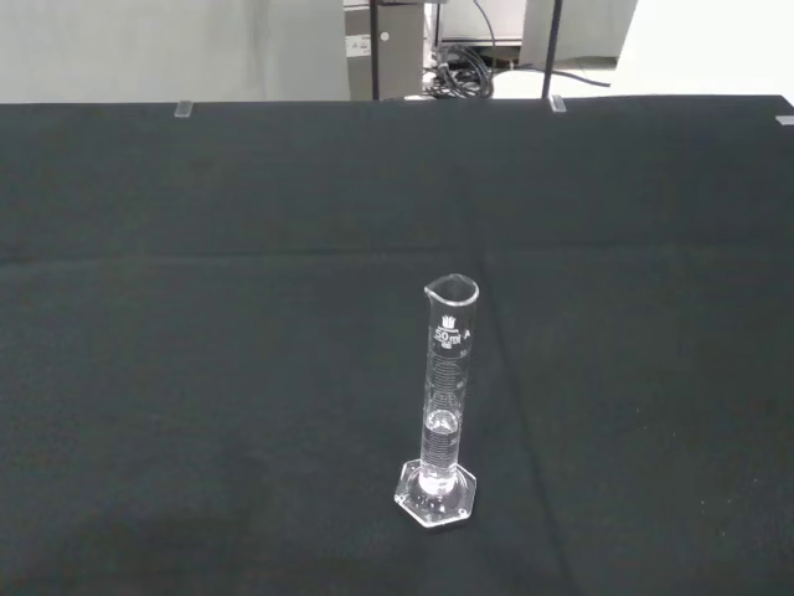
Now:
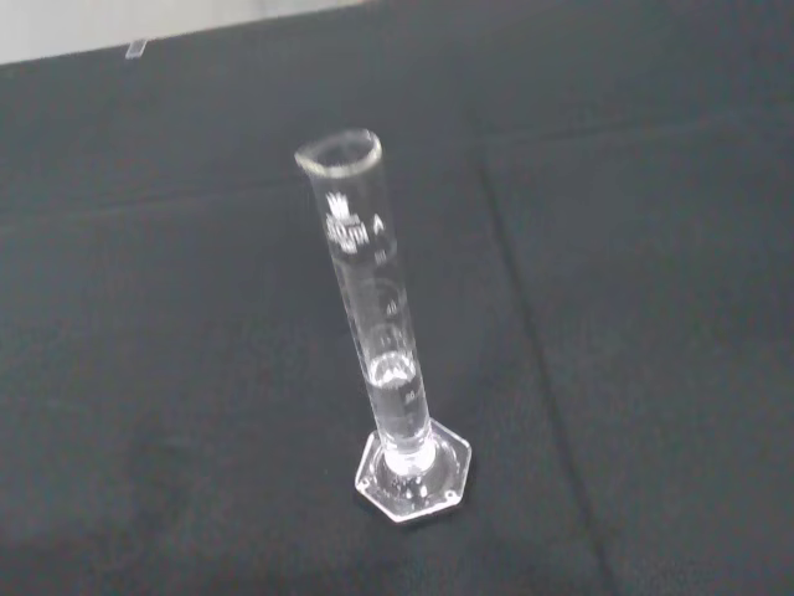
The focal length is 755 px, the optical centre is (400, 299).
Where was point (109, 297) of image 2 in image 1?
[187, 333]
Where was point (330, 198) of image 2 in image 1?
[444, 317]
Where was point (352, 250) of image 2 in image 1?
[448, 347]
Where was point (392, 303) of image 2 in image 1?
[461, 381]
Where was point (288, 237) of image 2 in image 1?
[329, 301]
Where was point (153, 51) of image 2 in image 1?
[199, 114]
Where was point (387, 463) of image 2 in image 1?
[421, 485]
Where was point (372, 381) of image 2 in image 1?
[428, 426]
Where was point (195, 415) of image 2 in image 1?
[268, 435]
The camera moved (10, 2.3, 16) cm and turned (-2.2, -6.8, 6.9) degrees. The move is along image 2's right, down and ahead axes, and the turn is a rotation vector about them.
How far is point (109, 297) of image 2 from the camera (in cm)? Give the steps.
Match in image 1: (187, 333)
Lens distortion: small
With the camera's turn undone = (187, 333) rotated by (2.2, 6.8, -6.9) degrees = (285, 323)
Shift in x = 285 - 109 = 176 px
Pixels from centre = 285 - 400 = -115 px
Depth = (focal length * move right - pixels from centre * move ahead) / shift = (755 * 10 - (-115) * 16) / 176 = (7550 - (-1840)) / 176 = 9390 / 176 = 53.4 cm
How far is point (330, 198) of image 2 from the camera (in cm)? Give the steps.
Match in image 1: (444, 317)
Lens distortion: small
With the camera's turn undone = (444, 317) rotated by (2.2, 6.8, -6.9) degrees = (535, 277)
Shift in x = 535 - 330 = 205 px
Pixels from centre = 535 - 400 = 135 px
Depth = (focal length * move right - pixels from centre * move ahead) / shift = (755 * 10 - 135 * 16) / 205 = (7550 - 2160) / 205 = 5390 / 205 = 26.3 cm
